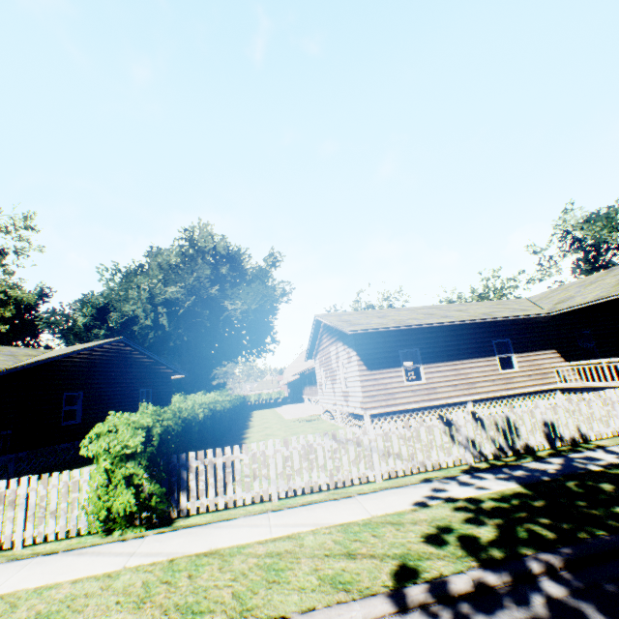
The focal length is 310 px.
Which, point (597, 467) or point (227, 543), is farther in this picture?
point (597, 467)

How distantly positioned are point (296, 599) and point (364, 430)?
4.43 m

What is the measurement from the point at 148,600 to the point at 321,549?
2266mm

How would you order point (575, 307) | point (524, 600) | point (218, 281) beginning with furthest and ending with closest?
1. point (218, 281)
2. point (575, 307)
3. point (524, 600)

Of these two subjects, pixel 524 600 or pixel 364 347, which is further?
pixel 364 347

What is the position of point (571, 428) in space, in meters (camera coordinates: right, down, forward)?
(7.25, 3.31, 8.58)

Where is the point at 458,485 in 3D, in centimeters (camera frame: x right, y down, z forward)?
(308, 361, 637)

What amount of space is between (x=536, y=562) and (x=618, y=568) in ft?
2.90

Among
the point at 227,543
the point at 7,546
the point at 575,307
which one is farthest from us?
the point at 575,307

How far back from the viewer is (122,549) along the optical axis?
528 cm

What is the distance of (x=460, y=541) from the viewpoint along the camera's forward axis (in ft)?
14.0

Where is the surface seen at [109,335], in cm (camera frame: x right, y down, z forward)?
(-2488, 319, 3856)

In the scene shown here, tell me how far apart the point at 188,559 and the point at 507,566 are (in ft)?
14.3

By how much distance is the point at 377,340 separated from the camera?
47.3ft

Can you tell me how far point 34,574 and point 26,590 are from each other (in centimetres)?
52

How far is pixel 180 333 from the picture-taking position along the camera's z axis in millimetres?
38469

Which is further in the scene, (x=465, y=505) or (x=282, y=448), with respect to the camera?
(x=282, y=448)

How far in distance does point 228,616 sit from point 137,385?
20.1m

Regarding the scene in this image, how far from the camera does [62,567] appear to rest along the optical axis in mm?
4926

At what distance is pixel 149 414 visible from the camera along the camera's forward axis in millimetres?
7996

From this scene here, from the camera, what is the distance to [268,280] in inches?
2018

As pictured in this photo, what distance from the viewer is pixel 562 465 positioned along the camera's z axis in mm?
6770

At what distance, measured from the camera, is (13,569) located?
16.6 ft
